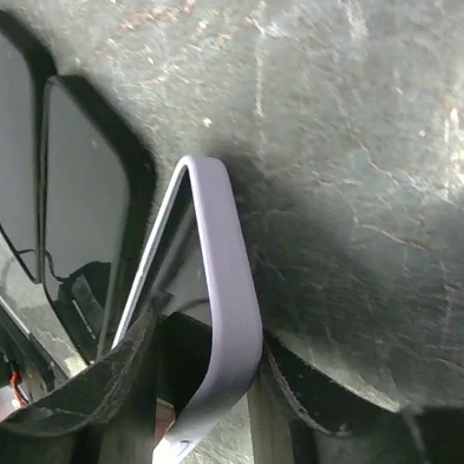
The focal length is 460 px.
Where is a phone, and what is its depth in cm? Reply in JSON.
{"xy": [17, 65], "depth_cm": 21.7}
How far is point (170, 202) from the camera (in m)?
0.147
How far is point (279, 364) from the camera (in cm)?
10.7
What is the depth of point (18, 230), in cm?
29.6
